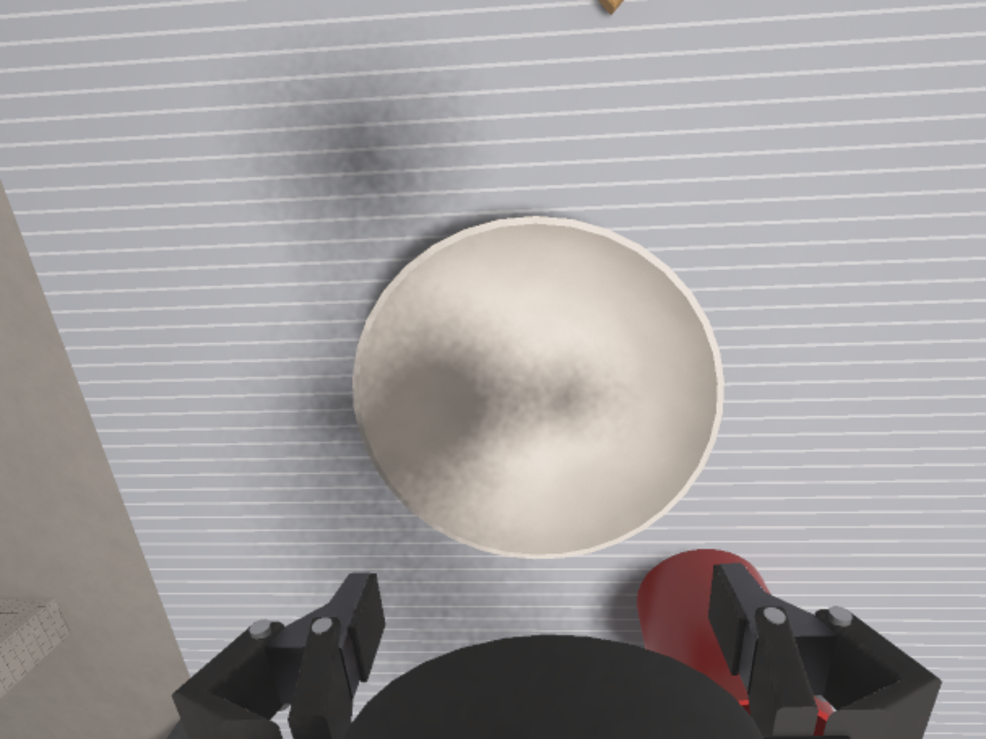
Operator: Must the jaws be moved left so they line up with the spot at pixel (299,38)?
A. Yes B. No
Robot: A
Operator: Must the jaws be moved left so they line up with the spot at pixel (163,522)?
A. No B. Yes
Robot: B
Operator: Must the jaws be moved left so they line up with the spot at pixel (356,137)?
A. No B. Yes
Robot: B
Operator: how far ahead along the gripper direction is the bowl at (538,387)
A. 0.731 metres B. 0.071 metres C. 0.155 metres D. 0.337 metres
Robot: C
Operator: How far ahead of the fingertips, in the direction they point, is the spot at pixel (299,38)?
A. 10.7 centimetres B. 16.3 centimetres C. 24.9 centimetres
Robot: B
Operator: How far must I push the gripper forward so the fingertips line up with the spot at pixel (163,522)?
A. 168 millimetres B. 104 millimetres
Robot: A
